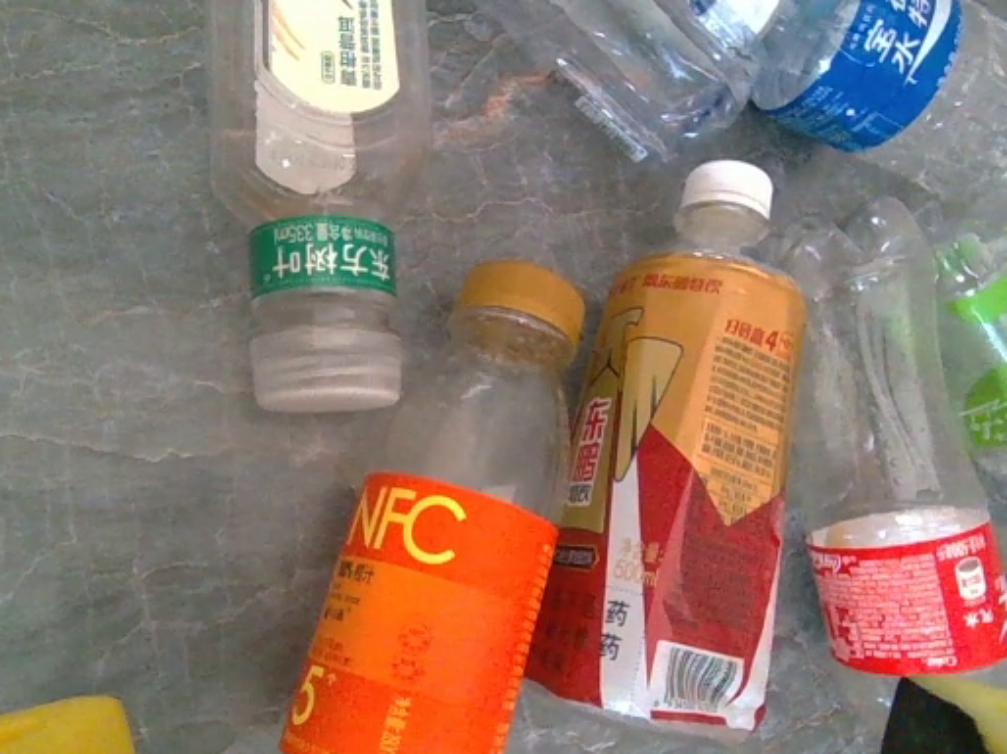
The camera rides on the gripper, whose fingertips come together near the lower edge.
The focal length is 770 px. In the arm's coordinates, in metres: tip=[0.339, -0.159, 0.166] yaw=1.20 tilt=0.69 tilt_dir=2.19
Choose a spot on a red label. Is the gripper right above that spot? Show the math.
Red label: at (898, 549)
Spot straight below the gripper: (326, 616)
Error right in the image ≈ 0.187 m
Error up in the image ≈ 0.013 m
Image right, in the arm's axes = (cos(yaw), sin(yaw)) = (cos(1.20), sin(1.20)) = (0.362, 0.932)
Image up, in the arm's axes = (-sin(yaw), cos(yaw)) = (-0.932, 0.362)
Move = error right × image right + error up × image up = 0.187 × (0.362, 0.932) + 0.013 × (-0.932, 0.362) = (0.056, 0.179) m
Goal = tip + move = (0.339, -0.159) + (0.056, 0.179) = (0.395, 0.020) m
Distance to move = √(0.056² + 0.179²) = 0.188 m
Lined up (within 0.02 m)? 0.188 ≥ 0.02, so no
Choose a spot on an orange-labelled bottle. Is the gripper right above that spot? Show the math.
Orange-labelled bottle: at (418, 647)
Spot straight below the gripper: (326, 616)
Error right in the image ≈ 0.019 m
Error up in the image ≈ -0.007 m
Image right, in the arm's axes = (cos(yaw), sin(yaw)) = (cos(1.20), sin(1.20)) = (0.362, 0.932)
Image up, in the arm's axes = (-sin(yaw), cos(yaw)) = (-0.932, 0.362)
Move = error right × image right + error up × image up = 0.019 × (0.362, 0.932) + (-0.007) × (-0.932, 0.362) = (0.013, 0.015) m
Goal = tip + move = (0.339, -0.159) + (0.013, 0.015) = (0.352, -0.144) m
Distance to move = √(0.013² + 0.015²) = 0.01985 m
Lined up (within 0.02 m)? 0.01985 < 0.02, so yes
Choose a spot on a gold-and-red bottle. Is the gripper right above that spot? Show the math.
Gold-and-red bottle: at (682, 510)
Spot straight below the gripper: (326, 616)
Error right in the image ≈ 0.092 m
Error up in the image ≈ 0.026 m
Image right, in the arm's axes = (cos(yaw), sin(yaw)) = (cos(1.20), sin(1.20)) = (0.362, 0.932)
Image up, in the arm's axes = (-sin(yaw), cos(yaw)) = (-0.932, 0.362)
Move = error right × image right + error up × image up = 0.092 × (0.362, 0.932) + 0.026 × (-0.932, 0.362) = (0.009, 0.095) m
Goal = tip + move = (0.339, -0.159) + (0.009, 0.095) = (0.348, -0.064) m
Distance to move = √(0.009² + 0.095²) = 0.095 m
Lined up (within 0.02 m)? 0.095 ≥ 0.02, so no
